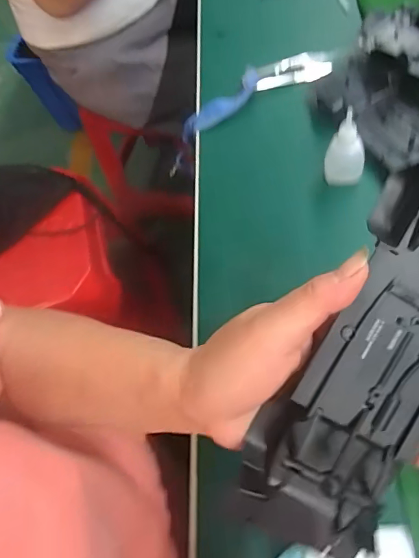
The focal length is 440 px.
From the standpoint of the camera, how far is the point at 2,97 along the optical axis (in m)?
1.589

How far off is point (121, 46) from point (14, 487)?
2.315ft

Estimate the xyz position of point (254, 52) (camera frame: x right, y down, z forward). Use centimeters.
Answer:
(6.6, -32.0, 56.8)

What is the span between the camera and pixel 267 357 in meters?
0.204

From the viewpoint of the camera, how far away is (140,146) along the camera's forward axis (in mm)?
1291

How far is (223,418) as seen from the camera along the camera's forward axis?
0.756 ft

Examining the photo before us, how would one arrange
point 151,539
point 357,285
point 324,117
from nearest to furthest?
point 357,285 → point 151,539 → point 324,117

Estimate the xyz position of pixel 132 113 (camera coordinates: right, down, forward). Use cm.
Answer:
(-14.1, -33.0, 84.5)

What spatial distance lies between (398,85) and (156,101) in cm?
55.2

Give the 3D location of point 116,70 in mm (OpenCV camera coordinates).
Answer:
(-157, -375, 760)

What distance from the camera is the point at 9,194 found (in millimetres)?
812

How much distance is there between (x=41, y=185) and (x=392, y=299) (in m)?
0.745

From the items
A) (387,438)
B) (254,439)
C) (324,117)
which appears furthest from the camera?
(324,117)

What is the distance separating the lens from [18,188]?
810 mm

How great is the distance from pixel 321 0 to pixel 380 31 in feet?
0.534

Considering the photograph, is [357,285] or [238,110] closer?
[357,285]

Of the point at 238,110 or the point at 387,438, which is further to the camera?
the point at 238,110

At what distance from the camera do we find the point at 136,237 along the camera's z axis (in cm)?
112.0

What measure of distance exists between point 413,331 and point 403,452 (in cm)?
5.9

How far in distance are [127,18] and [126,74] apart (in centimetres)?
9.1

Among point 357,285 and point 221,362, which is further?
point 221,362

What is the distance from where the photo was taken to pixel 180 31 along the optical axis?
733mm

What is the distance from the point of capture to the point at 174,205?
1.122 metres
